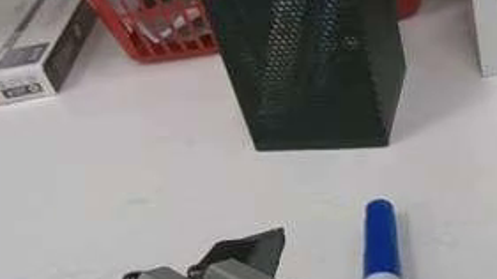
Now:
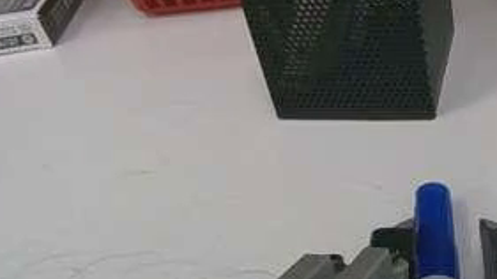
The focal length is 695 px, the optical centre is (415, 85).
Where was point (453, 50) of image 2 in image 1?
[405, 86]
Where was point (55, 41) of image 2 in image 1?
[58, 89]
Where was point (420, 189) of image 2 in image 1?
[368, 206]
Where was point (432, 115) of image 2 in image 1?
[385, 143]
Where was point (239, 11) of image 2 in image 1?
[219, 57]
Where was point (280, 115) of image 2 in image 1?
[257, 148]
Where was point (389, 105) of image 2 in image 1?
[350, 135]
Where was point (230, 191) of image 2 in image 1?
[217, 214]
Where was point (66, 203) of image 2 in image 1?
[77, 230]
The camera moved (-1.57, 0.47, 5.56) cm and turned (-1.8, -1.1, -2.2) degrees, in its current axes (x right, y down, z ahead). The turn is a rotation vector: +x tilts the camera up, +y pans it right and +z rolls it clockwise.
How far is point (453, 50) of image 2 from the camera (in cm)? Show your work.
Same point in image 1: (405, 86)
Lens distortion: small
Corrected for the turn = (405, 86) rotated by (1.8, 1.1, 2.2) degrees = (419, 64)
Disparity in x = 419 - 453 = -34 px
Pixels from centre = 419 - 415 = 4 px
Depth = (focal length * move right - pixels from centre * move ahead) / disparity = (695 * (-1.57) - 4 * 5.56) / (-34) = (-1091.15 - 22.24) / (-34) = -1113.39 / (-34) = 32.7 cm
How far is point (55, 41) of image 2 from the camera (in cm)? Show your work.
Same point in image 1: (58, 89)
Lens distortion: small
Corrected for the turn = (58, 89) rotated by (1.8, 1.1, 2.2) degrees = (75, 54)
Disparity in x = 75 - 55 = 20 px
Pixels from centre = 75 - 415 = -340 px
Depth = (focal length * move right - pixels from centre * move ahead) / disparity = (695 * (-1.57) - (-340) * 5.56) / 20 = (-1091.15 - (-1890.4)) / 20 = 799.25 / 20 = 40.0 cm
